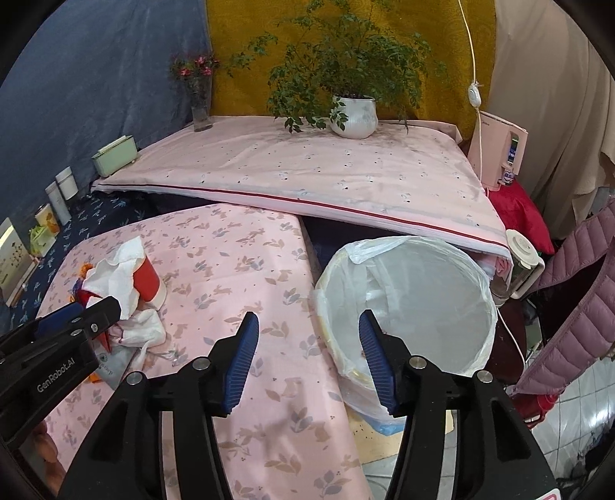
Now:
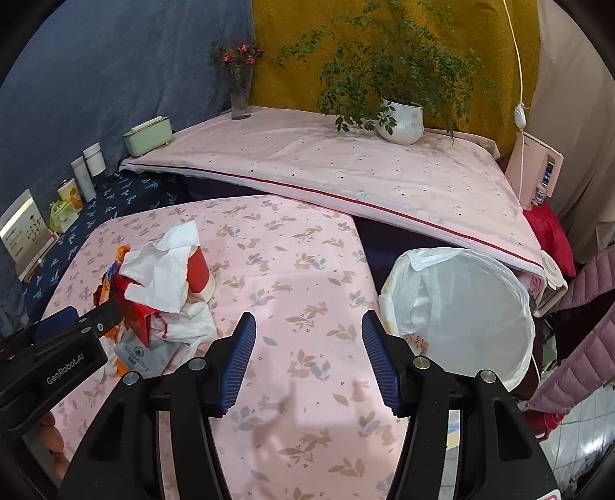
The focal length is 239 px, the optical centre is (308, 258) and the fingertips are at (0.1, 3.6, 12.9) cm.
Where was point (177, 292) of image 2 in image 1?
[126, 301]
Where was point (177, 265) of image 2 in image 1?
[125, 277]
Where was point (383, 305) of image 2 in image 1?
[315, 300]
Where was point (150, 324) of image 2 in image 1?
[109, 332]
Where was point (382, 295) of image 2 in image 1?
[315, 291]
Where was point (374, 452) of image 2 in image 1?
[308, 449]
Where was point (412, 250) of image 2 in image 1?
[351, 243]
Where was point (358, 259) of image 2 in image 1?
[297, 257]
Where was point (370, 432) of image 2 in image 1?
[303, 428]
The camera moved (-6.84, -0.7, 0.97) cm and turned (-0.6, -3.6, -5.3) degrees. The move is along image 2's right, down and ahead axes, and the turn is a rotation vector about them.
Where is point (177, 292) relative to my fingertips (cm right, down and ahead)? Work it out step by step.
Match in image 1: (126, 301)
Lens distortion: too large to triangulate
Depth by eye ≈ 22.6 cm
Right of the camera ≈ -14.1 cm
Down from the camera ≈ 3.6 cm
Offset = (right, down, depth) − fingertips = (-14.1, 3.6, 22.6) − (0.1, 3.6, 12.9) = (-14.2, 0.0, 9.7) cm
Would closing now pinch that exact spot? no
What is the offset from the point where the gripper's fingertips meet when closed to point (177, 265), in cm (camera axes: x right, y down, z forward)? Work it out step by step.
Match in image 1: (125, 277)
Lens distortion: too large to triangulate
Depth by eye ≈ 23.7 cm
Right of the camera ≈ -14.7 cm
Down from the camera ≈ 0.8 cm
Offset = (right, down, depth) − fingertips = (-14.7, 0.8, 23.7) − (0.1, 3.6, 12.9) = (-14.8, -2.8, 10.8) cm
Would closing now pinch that exact spot? no
